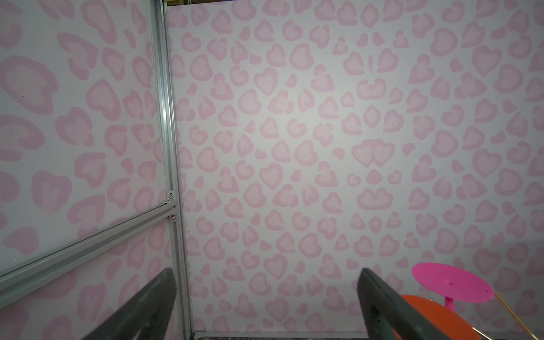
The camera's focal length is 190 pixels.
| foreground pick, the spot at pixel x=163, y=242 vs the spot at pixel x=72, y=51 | The spot at pixel x=72, y=51. |
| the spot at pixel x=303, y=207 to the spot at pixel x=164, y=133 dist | 46.0 centimetres. |
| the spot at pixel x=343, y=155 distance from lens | 56.7 centimetres. |
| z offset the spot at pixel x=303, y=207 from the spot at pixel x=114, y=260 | 18.9 centimetres. |
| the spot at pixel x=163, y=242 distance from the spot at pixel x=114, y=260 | 15.8 centimetres. |
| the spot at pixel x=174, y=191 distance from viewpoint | 56.5 centimetres. |
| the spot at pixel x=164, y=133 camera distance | 55.5 centimetres. |
